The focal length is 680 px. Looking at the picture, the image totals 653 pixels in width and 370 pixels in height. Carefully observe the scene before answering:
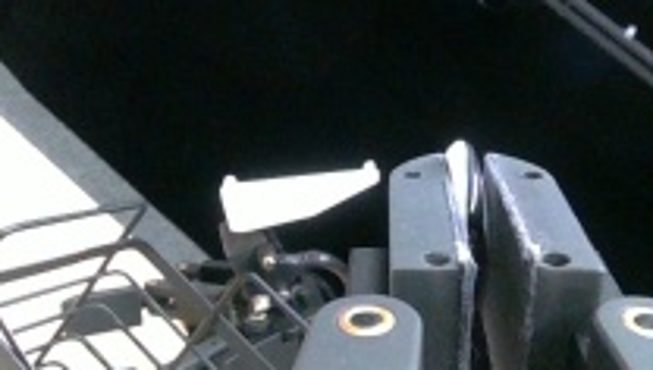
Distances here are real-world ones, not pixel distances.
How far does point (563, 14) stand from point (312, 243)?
859 millimetres

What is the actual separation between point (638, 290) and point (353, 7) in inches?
28.96

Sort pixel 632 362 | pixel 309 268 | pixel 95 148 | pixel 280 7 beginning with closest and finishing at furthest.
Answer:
1. pixel 632 362
2. pixel 309 268
3. pixel 280 7
4. pixel 95 148

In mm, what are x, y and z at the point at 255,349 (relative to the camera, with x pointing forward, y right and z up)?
(321, -31, -76)

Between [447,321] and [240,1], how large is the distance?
4.421 ft

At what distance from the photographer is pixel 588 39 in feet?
3.660

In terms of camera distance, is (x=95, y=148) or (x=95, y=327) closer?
(x=95, y=327)

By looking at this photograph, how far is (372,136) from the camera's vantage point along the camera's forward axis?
1.307 metres

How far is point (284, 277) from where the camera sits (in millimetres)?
331

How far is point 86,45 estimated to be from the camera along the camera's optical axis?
151.1cm

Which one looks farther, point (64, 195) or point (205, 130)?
point (205, 130)

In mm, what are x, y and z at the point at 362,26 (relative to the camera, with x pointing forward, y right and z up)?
(1275, 71, 298)

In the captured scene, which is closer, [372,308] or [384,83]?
[372,308]

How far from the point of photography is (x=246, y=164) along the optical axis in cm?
142.2

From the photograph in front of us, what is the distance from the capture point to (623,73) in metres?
1.107

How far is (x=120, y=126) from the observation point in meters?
1.519

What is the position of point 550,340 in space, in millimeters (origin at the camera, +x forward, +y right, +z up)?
(79, 27, -18)

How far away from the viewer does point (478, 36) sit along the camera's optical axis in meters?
1.193

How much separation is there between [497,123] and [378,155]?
23.8cm

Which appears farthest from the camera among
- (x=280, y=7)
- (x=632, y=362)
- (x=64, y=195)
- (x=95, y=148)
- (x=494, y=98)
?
(x=95, y=148)

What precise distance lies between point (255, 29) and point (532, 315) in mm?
1331

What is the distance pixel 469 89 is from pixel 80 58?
84.8 centimetres

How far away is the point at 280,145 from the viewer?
1.384m
